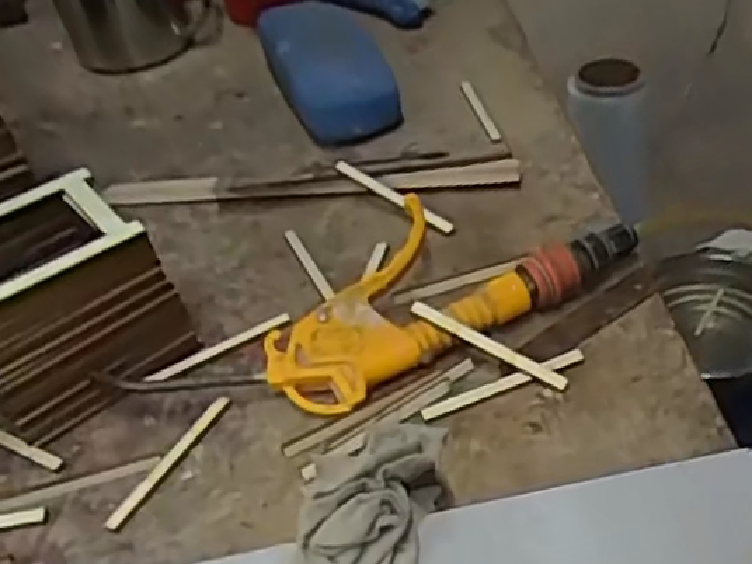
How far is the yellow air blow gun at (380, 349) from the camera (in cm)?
44.4
